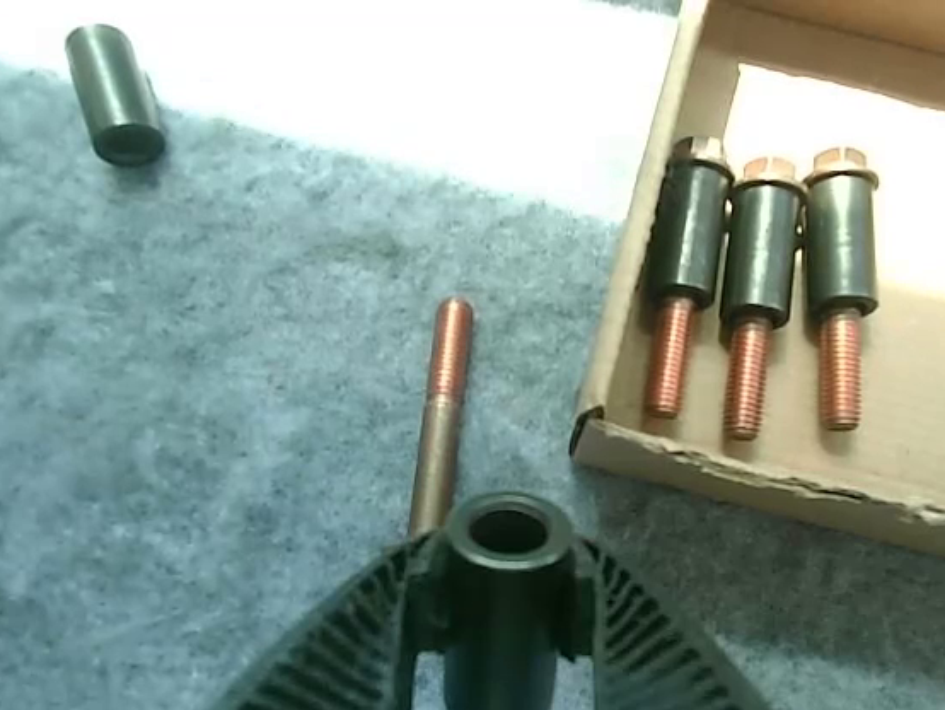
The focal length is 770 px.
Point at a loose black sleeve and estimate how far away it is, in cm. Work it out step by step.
Position in the image: (113, 115)
Edges: (79, 105), (149, 85)
Size in pixels = √((149 − 79)² + (105 − 85)²) = 73 px
Physical size ≈ 1.8 cm
Depth = focal length × physical size ÷ size in pixels = 770 × 1.8 ÷ 73 = 19.0 cm
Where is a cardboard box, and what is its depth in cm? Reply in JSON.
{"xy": [747, 477], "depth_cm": 15.3}
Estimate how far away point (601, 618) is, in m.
0.105
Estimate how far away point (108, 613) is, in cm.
18.1
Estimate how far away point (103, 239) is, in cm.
20.6
